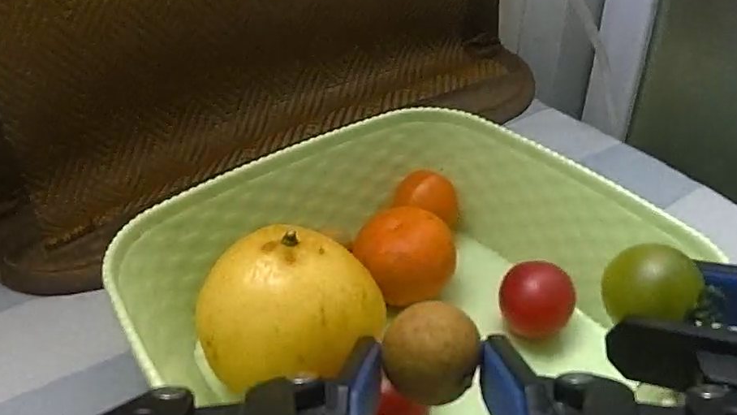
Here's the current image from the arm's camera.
If I tell a helper to swap the yellow fruit at (286, 302) with the orange at (404, 247), in which direction would they carry the orange at (404, 247) across the image, left or right?
[1] right
[2] left

2

Which side edge, left or right, would the red fruit at (535, 298) leave the frame through if it took the longest horizontal path out?
[1] left
[2] right

1

If the arm reached for the image centre instead of the red fruit at (535, 298), which way would it need to shift to reach the red fruit at (535, 298), left or right?
[1] right
[2] left

1

Imagine wiping the image blank with a sideways stroke beginning at the right border. Does the green plastic tub at (530, 203) vanish ahead of the centre point?
[1] no
[2] yes

2

